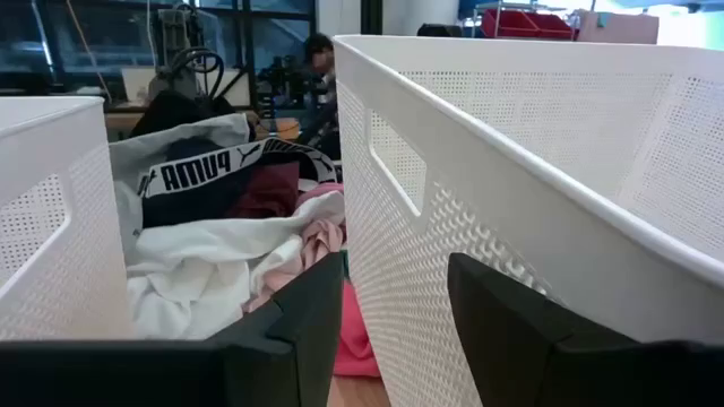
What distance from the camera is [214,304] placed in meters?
0.326

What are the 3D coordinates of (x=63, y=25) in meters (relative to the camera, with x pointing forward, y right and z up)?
(3.192, -2.656, 1.599)

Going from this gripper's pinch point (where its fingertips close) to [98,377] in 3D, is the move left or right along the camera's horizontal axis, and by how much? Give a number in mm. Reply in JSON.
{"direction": "left", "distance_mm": 36}

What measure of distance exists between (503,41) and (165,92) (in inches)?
17.51

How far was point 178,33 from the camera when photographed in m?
0.654

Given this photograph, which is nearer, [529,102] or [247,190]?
[529,102]

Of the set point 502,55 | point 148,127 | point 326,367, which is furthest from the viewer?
point 148,127

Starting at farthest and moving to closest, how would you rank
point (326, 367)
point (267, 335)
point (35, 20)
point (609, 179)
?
point (35, 20), point (609, 179), point (326, 367), point (267, 335)

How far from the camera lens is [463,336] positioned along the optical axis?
0.308 feet

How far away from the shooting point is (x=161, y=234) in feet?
1.083

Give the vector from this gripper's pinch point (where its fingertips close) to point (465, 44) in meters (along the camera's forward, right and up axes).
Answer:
(0.186, 0.071, 0.151)

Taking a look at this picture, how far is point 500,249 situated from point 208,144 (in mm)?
387

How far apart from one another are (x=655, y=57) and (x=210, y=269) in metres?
0.460

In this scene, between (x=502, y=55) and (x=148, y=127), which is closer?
(x=502, y=55)

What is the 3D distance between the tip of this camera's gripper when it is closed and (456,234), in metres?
0.030

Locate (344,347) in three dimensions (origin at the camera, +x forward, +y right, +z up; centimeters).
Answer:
(28.9, -1.7, -11.1)

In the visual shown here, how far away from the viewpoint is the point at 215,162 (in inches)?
14.83

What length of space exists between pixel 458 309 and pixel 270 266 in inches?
10.82

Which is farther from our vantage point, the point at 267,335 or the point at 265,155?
the point at 265,155

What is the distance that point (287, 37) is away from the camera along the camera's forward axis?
3.351m

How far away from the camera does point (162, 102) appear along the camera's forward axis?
1.648 ft

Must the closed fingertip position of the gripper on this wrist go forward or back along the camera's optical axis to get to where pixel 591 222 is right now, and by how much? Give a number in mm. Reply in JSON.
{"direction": "back", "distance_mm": 38}

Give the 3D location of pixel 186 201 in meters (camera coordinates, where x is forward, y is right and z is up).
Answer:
(0.370, -0.182, 0.005)

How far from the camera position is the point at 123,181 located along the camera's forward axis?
378 millimetres

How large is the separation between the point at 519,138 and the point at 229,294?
1.006 ft

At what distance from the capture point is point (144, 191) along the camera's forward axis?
0.362 m

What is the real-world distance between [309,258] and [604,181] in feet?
1.059
